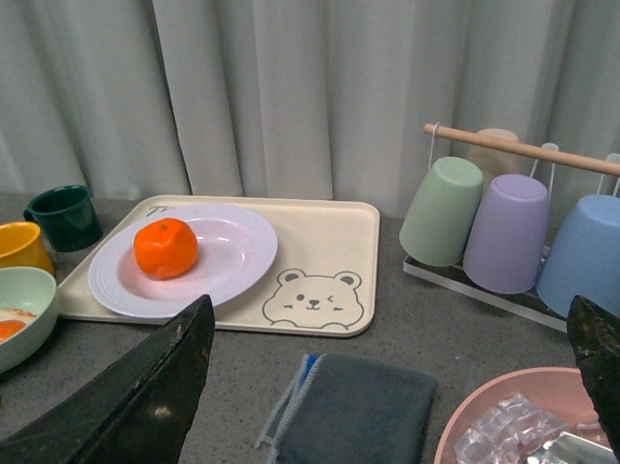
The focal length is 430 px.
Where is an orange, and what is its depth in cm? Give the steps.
Position in the image: (166, 249)
Edge pixels: (156, 220), (175, 277)
Apparent span = √((175 − 156)² + (277 − 220)²) = 60 px
True span ≈ 7.4 cm
Depth = focal length × true span ÷ apparent span = 430 × 7.4 ÷ 60 = 53.0 cm
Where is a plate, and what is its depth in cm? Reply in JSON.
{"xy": [233, 260], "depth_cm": 57.6}
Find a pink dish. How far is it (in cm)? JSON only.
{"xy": [509, 427], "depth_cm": 29.2}
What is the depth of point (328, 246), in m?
0.607
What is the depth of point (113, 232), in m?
0.627
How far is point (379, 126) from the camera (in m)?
0.609
